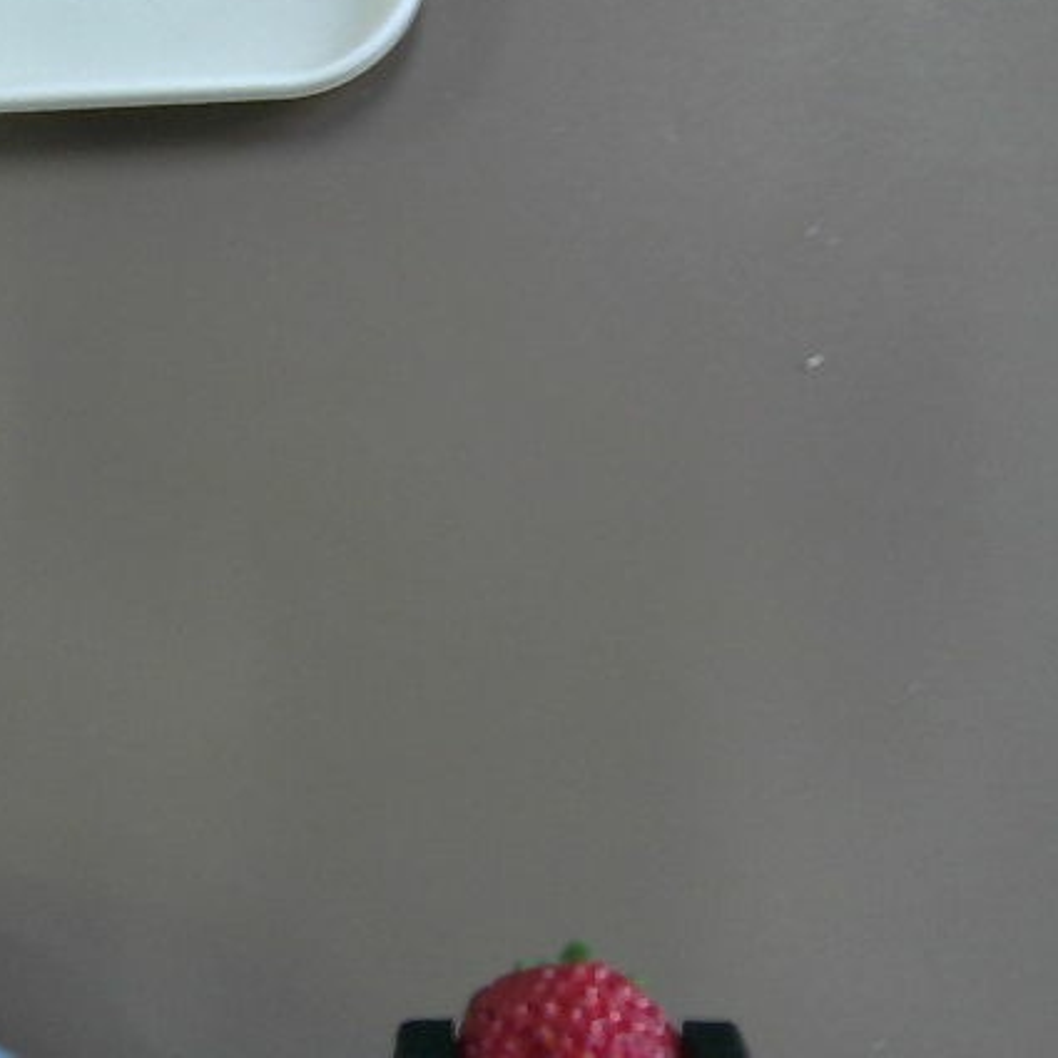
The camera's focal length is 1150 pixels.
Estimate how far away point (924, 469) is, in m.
0.245
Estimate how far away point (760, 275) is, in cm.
25.3
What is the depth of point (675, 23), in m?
0.260
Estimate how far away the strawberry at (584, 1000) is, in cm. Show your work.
Physical span ~ 2.2 cm
Endpoints: (471, 1000), (648, 1000)
Apparent span = 648 - 471 = 177 px
Distance from the camera = focal length * physical span / apparent span = 1150 * 2.2 / 177 = 14.3 cm
